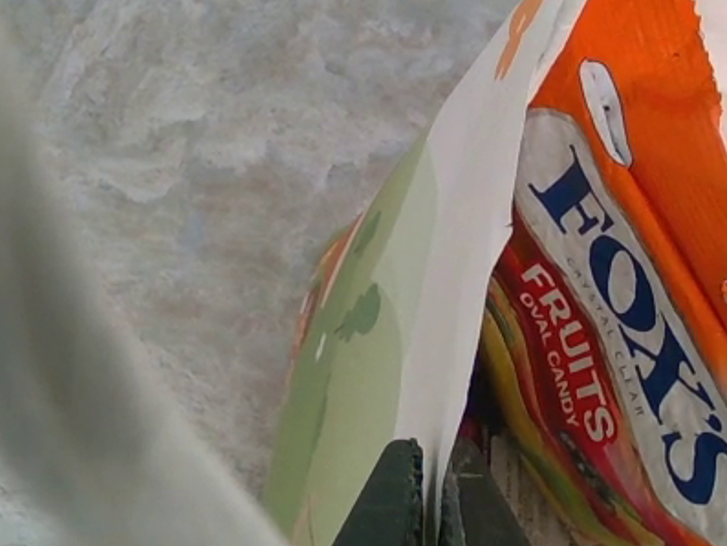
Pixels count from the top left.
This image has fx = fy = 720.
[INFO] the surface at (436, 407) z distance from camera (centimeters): 10.0
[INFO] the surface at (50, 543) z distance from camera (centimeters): 30.0
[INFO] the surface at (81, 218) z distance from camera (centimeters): 33.8
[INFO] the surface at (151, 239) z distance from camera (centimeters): 34.4
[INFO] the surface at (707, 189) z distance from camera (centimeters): 12.2
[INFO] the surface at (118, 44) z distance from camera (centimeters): 36.6
